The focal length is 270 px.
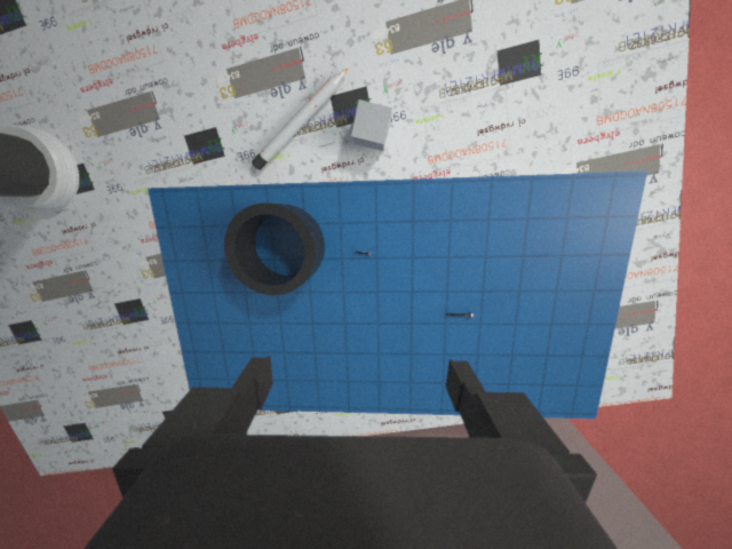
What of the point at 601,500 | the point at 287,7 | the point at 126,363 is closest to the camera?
the point at 287,7

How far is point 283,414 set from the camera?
1.272ft

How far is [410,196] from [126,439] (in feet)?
1.846

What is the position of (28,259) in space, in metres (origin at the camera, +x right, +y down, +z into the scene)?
(-0.451, -0.021, 0.356)

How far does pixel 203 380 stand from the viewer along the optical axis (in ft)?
1.254

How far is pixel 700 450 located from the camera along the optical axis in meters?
1.029

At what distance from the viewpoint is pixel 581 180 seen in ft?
0.951

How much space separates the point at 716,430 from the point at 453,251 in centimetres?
153.1

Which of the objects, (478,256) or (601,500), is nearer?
(478,256)

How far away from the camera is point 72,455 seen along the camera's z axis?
0.433 meters

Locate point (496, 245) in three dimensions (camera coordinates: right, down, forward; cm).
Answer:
(15.3, -3.4, 31.2)

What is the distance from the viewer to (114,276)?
35.3cm

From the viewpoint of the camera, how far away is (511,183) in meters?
0.295

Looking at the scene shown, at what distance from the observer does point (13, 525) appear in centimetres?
139.0

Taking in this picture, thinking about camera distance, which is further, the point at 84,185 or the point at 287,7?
the point at 84,185

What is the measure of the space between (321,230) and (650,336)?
0.421m

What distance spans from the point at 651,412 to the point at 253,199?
1521mm

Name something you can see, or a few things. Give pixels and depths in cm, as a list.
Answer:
- bolt (461, 315): 32.9 cm
- marker (299, 120): 28.3 cm
- cube (371, 125): 26.1 cm
